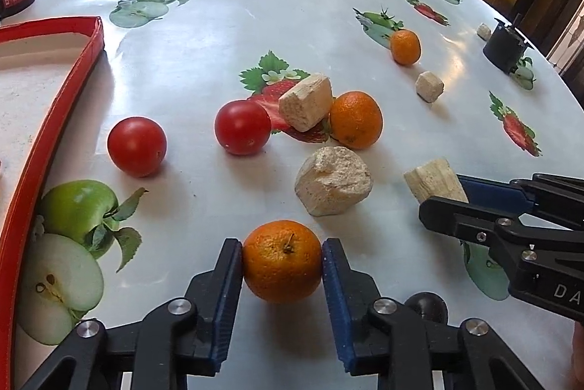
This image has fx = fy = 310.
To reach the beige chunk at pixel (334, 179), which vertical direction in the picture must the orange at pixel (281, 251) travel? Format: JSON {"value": "up"}
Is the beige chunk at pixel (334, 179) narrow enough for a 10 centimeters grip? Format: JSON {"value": true}
